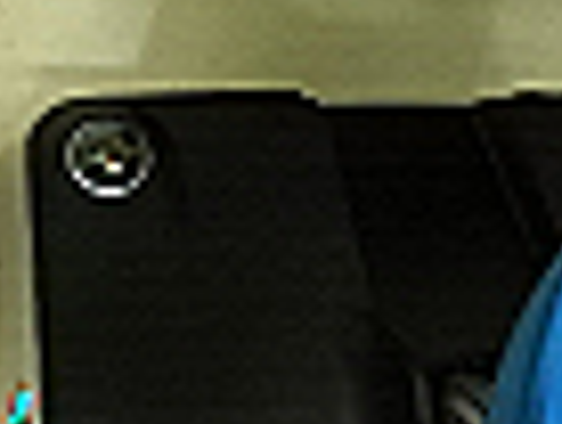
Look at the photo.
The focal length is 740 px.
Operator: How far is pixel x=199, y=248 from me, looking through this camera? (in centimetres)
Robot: 51.9
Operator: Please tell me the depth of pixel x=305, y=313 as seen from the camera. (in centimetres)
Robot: 51.5
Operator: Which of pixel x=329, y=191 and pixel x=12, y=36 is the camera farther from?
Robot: pixel x=12, y=36
